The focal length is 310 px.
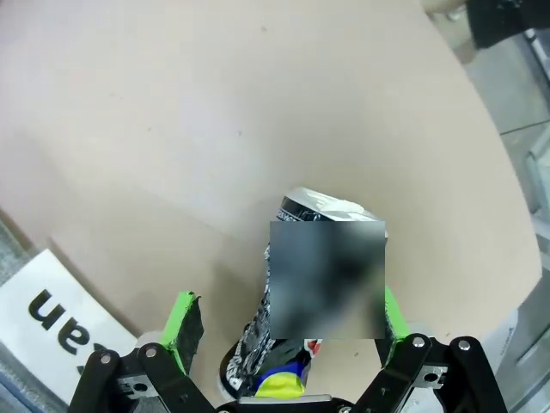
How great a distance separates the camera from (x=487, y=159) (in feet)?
0.614

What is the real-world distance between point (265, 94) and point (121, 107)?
87 millimetres

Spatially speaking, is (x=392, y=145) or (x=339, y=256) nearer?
(x=339, y=256)

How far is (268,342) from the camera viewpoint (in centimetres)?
15.2

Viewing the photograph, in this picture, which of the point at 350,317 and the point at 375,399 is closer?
the point at 375,399

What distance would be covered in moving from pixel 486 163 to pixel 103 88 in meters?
0.263

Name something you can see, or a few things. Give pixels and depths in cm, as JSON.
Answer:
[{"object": "black-and-silver can", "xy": [256, 345], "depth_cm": 15.6}]

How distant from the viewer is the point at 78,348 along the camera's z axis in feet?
0.499

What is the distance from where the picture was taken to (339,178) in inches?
7.24

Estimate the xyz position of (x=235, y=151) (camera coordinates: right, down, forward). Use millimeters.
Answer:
(-23, -35, 176)

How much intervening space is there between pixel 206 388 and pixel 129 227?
0.450ft

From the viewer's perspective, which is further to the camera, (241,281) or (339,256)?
(241,281)

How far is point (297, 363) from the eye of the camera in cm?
16.3

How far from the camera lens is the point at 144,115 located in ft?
0.546

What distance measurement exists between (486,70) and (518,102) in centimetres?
24.0

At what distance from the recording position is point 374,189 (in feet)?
0.613

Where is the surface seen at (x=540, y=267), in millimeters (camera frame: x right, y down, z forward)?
(253, 52, 217)

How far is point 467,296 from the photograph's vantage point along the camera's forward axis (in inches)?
8.36
